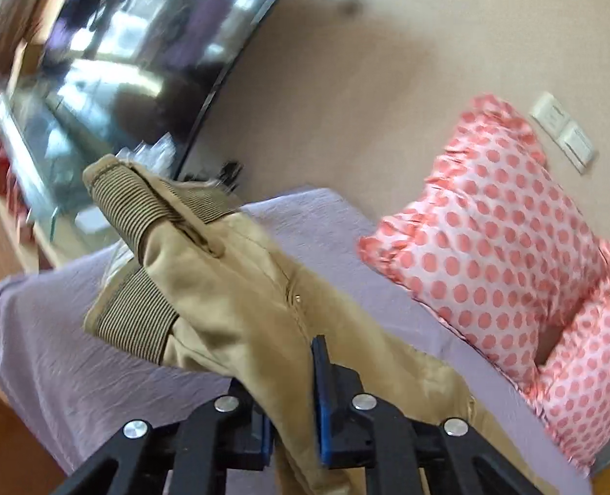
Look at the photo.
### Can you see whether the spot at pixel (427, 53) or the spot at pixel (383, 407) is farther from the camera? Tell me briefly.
It would be the spot at pixel (427, 53).

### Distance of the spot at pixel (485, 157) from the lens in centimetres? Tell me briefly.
About 46.3 cm.

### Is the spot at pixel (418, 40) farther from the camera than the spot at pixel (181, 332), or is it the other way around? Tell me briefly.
That would be the spot at pixel (418, 40).

